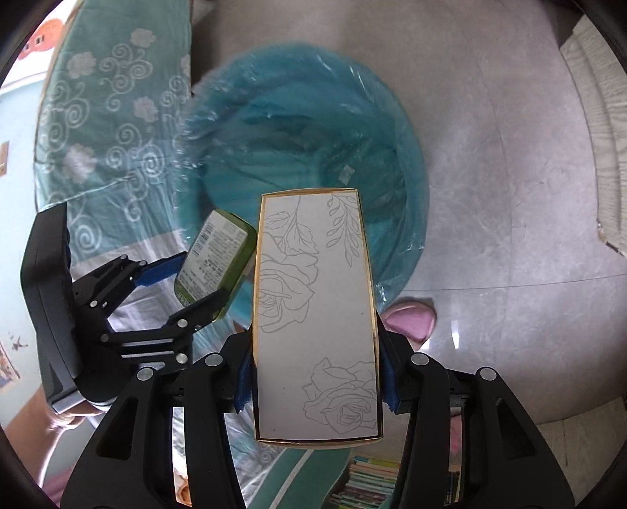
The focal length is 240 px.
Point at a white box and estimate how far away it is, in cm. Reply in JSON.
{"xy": [318, 313], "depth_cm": 9.0}
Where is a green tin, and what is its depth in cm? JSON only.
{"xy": [212, 255], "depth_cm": 18.2}
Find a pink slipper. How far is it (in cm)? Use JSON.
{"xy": [412, 316], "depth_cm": 40.5}
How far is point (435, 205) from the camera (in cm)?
35.2
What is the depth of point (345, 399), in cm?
7.6
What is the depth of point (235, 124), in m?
0.215
